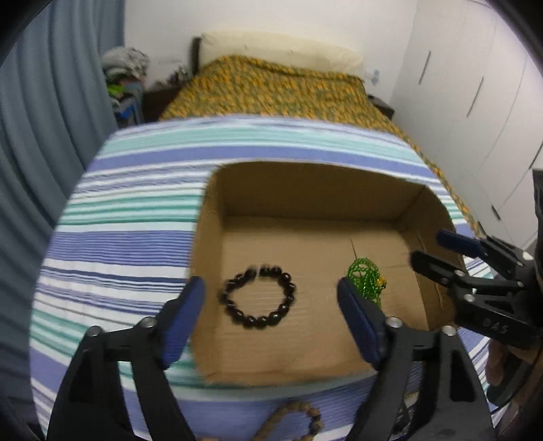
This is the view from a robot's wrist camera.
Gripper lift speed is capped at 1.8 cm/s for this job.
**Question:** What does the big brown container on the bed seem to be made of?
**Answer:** Cardboard

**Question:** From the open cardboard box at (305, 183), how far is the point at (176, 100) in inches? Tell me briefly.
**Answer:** Approximately 59.7 inches.

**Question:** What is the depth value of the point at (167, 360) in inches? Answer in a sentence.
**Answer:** The point at (167, 360) sits about 2.3 inches away.

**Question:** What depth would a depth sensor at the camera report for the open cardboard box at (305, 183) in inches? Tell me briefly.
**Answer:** 9.3 inches, roughly.

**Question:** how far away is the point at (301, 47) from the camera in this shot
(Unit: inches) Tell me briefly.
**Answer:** Estimated at 55.5 inches.

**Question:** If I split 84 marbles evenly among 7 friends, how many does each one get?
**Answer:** Each friend gets 12 marbles.

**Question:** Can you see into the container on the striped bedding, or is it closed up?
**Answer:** It is open at the top, so you can see inside.

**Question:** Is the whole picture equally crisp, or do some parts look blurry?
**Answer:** Some parts look blurry, such as the striped cover toward the left edge.

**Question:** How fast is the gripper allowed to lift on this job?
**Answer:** At most 1.8 cm/s

